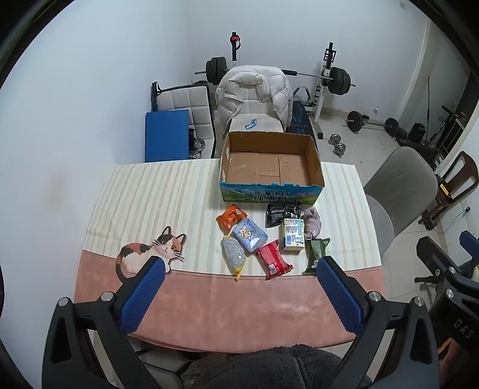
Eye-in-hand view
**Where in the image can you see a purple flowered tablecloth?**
Not in this picture.

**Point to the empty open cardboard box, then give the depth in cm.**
(271, 168), 68.7 centimetres

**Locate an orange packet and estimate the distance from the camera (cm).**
(230, 216), 55.7 centimetres

